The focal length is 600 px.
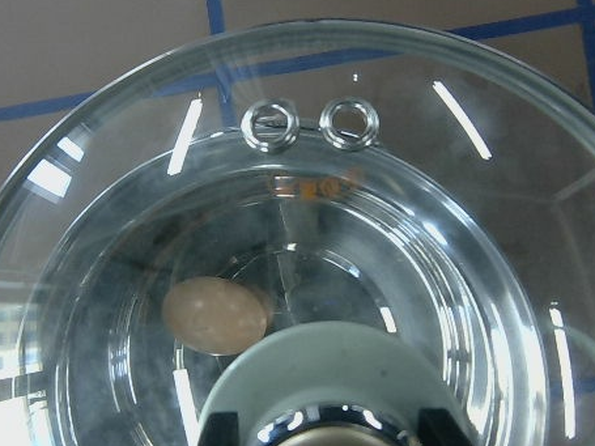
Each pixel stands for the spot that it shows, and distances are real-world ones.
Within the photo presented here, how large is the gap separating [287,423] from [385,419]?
0.074 ft

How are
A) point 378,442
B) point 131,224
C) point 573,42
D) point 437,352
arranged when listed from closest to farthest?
point 378,442, point 131,224, point 437,352, point 573,42

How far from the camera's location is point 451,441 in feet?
0.440

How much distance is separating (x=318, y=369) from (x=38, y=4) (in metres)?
0.376

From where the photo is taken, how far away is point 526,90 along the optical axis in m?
0.205

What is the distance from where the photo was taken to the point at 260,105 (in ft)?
0.709

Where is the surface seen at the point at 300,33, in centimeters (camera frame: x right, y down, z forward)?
(0.1, -6.4, 20.3)

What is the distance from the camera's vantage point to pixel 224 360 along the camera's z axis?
278mm

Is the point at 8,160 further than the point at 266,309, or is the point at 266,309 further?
the point at 8,160

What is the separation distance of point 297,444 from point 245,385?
2.8 cm

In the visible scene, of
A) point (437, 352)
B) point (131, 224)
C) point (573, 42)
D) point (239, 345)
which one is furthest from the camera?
point (573, 42)

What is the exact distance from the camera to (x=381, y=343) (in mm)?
160

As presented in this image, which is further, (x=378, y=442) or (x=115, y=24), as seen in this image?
(x=115, y=24)

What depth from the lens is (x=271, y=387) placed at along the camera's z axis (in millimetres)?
152

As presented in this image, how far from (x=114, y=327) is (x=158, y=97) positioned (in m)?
0.101

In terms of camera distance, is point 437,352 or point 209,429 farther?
point 437,352

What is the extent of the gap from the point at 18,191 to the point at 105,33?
0.780 ft

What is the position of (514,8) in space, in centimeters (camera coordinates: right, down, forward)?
(14.3, -14.1, 39.8)

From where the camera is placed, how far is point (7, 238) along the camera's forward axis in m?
0.213

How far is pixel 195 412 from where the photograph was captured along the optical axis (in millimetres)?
273

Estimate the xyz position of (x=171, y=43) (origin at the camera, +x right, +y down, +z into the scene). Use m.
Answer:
(-0.086, -0.123, 0.412)

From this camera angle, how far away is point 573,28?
0.396 m

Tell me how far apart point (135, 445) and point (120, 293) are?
63 mm
